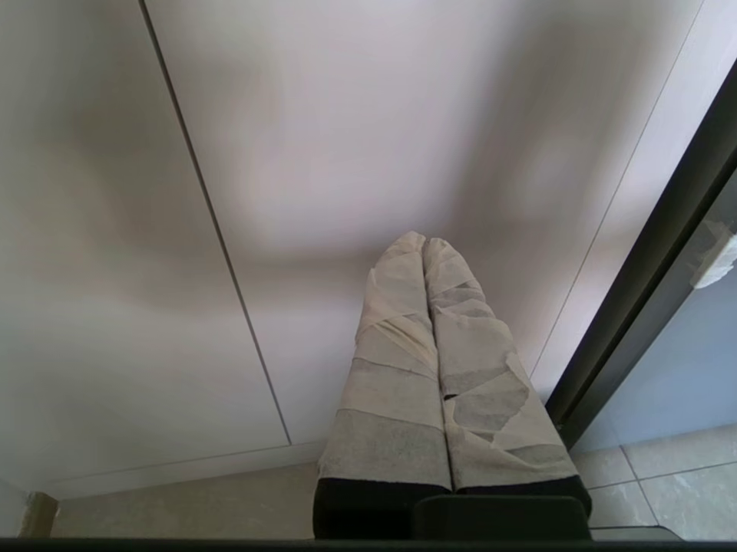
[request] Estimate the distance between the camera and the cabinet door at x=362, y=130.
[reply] The depth is 455 millimeters.
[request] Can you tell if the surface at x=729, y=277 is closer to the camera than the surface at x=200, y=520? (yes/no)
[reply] Yes.
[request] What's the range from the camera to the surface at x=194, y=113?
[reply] Roughly 412 millimeters.
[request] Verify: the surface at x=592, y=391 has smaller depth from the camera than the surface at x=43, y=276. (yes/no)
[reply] No.
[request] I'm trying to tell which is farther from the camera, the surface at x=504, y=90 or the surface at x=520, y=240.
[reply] That would be the surface at x=520, y=240.
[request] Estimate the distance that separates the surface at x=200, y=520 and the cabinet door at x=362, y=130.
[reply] 849 millimeters or so.
